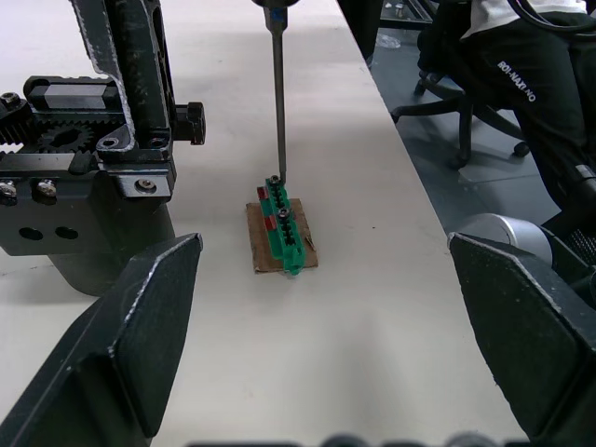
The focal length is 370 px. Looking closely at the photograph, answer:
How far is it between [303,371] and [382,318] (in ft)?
0.125

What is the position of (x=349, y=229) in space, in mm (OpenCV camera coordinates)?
(25, 4, 174)

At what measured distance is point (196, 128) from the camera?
12.7 centimetres

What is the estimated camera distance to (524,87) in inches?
36.16

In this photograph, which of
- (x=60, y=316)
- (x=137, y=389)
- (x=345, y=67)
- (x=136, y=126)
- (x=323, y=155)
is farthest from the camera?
(x=345, y=67)

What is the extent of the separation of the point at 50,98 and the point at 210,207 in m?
0.079

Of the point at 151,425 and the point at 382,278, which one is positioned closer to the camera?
the point at 151,425

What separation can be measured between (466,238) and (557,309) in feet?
0.106

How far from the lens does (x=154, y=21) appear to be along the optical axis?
9.2 centimetres

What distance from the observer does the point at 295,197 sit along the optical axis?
187 mm

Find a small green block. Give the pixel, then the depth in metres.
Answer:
[282,233], 0.153 metres

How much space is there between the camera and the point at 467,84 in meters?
1.068

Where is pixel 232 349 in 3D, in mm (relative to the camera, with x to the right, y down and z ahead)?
(-23, 47, 133)

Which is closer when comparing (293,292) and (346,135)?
(293,292)

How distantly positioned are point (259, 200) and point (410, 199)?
0.078m

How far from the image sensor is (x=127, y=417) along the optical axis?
0.063 metres

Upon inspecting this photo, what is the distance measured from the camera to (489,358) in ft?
0.272

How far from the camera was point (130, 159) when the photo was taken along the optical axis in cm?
10.7
